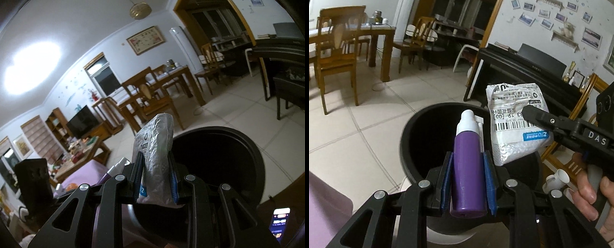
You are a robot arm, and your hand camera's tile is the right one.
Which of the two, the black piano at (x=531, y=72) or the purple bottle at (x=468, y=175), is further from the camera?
black piano
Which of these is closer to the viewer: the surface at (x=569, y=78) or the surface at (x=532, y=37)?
surface at (x=569, y=78)
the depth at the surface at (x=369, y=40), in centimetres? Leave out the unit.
224
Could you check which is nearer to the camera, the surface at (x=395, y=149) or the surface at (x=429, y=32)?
surface at (x=395, y=149)
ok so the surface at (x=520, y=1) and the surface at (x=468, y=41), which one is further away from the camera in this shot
surface at (x=468, y=41)
